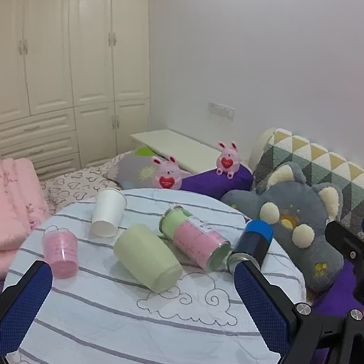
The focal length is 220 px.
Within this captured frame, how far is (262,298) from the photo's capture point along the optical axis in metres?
0.082

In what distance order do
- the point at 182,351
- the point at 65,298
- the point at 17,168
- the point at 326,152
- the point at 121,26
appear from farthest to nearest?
the point at 121,26
the point at 17,168
the point at 326,152
the point at 65,298
the point at 182,351

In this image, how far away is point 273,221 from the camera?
851mm

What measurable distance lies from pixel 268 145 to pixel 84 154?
1.618 m

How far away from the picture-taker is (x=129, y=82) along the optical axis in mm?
1922

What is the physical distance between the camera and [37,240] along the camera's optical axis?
0.380 meters

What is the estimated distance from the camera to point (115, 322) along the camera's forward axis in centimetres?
26.3

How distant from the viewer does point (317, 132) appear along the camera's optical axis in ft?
3.235

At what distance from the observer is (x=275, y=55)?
1.030 m

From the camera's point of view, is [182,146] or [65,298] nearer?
[65,298]

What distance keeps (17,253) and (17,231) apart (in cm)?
40.4

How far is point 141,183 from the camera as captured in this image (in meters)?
1.264

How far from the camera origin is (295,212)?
2.645 feet

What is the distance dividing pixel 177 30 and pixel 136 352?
6.517ft

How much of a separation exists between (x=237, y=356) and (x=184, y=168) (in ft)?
3.815

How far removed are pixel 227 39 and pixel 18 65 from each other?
1.583m

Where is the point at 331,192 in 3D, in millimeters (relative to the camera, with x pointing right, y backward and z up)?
(617, -751, -28)

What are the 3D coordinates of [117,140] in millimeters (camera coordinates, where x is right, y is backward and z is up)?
(-628, -2114, 429)

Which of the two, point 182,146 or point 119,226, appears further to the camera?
point 182,146

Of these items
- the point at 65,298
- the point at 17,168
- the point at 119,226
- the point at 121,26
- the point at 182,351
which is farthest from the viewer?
the point at 121,26

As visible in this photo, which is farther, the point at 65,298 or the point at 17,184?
the point at 17,184

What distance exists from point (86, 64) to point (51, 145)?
2.599 feet

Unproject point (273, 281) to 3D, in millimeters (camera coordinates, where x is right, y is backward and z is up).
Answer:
(178, -354, -176)
